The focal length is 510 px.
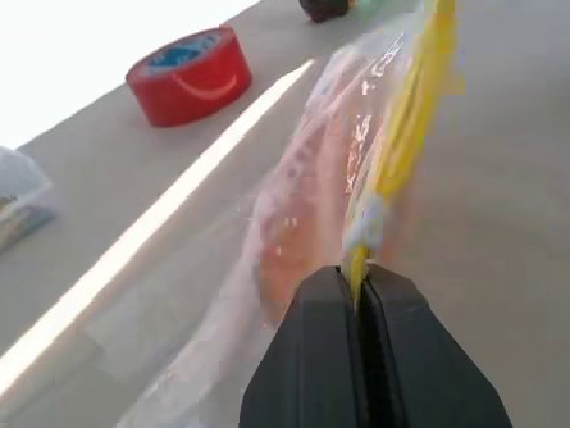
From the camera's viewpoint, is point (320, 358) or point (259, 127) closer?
point (320, 358)

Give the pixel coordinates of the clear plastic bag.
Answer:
(277, 263)

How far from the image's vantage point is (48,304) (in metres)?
0.307

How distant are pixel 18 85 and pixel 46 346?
1.905 ft

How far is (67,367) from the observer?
254 millimetres

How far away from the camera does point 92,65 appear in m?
0.787

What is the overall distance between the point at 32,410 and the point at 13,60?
63.0 centimetres

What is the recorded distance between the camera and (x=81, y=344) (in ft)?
0.871

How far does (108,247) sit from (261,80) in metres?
0.231

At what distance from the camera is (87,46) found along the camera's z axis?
30.53 inches

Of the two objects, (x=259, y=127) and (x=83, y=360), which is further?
(x=259, y=127)

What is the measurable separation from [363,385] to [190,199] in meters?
0.296

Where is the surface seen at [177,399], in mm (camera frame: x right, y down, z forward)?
(-44, 77, 208)

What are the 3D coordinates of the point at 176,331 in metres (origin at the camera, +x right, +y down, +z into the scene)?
(-0.052, 0.056, 0.243)

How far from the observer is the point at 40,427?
0.226 meters

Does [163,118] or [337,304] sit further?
[163,118]

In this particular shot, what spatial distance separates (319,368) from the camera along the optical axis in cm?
6.5

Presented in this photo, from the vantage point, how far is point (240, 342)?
8.62 inches
